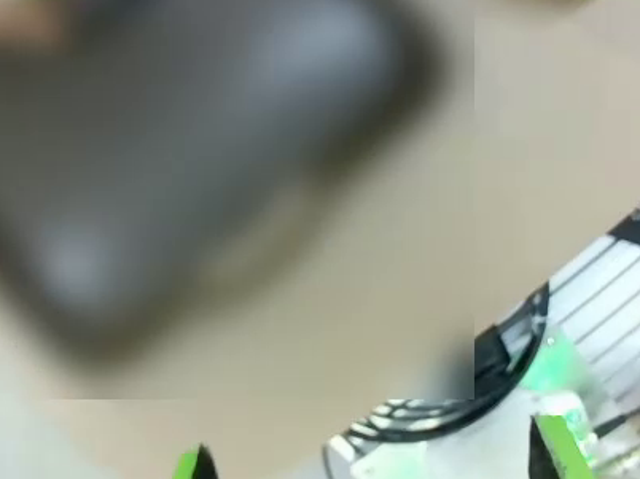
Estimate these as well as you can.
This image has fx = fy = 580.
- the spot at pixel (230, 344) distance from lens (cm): 34
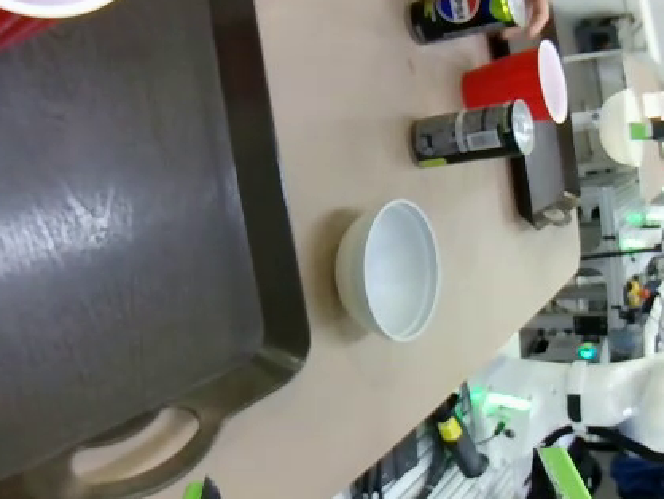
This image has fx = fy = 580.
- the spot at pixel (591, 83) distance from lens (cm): 361
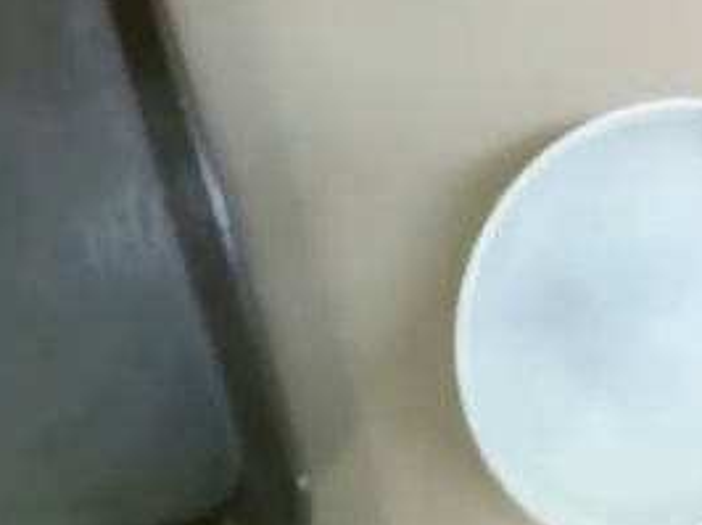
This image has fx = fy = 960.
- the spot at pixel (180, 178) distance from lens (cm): 24
